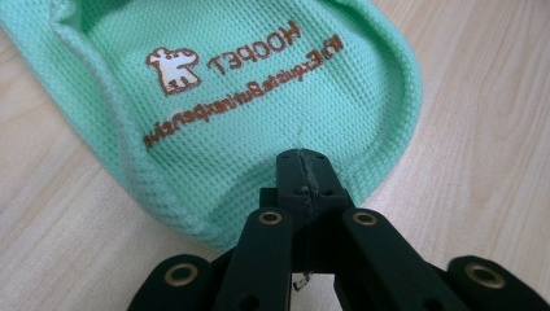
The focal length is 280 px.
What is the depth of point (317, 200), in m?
0.075
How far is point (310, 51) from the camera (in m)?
0.112
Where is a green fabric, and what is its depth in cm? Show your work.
Position in the image: (310, 86)
Opposite edges: (71, 124), (414, 124)
Size in pixels = 414 - 71 = 343 px
Real size ≈ 12.2 cm
Depth = focal length × real size / size in pixels = 280 × 12.2 / 343 = 10.0 cm
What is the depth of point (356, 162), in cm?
10.2
